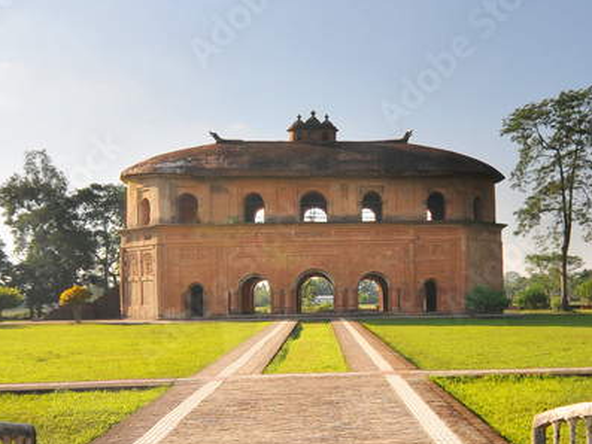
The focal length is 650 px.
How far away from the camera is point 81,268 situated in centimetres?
5212

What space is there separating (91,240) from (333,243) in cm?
2382

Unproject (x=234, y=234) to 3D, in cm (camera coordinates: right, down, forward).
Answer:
(-316, 86, 3591)

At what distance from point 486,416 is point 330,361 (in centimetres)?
652

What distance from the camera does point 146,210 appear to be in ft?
127

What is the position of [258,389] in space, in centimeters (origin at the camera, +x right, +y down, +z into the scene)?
(-61, 292, 1104)

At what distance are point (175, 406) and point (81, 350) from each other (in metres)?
10.7

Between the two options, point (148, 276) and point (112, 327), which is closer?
point (112, 327)

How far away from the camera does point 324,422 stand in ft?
27.6

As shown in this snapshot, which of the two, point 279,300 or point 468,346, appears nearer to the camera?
point 468,346

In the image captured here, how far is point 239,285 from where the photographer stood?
35749 millimetres

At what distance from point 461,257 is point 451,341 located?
16.7 m

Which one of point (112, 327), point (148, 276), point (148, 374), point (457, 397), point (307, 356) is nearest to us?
point (457, 397)

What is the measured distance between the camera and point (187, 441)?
24.9 feet

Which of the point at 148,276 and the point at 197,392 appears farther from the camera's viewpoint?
the point at 148,276

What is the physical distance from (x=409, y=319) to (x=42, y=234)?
31161mm

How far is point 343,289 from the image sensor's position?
1384 inches

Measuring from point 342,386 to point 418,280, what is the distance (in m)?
25.0

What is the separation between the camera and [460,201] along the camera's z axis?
36.9 metres

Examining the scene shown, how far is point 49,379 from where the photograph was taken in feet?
43.0

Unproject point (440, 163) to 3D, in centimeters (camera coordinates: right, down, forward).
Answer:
(839, -323, 3699)

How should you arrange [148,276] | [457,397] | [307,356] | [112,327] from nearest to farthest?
[457,397] → [307,356] → [112,327] → [148,276]

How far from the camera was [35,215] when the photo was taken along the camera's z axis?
166ft
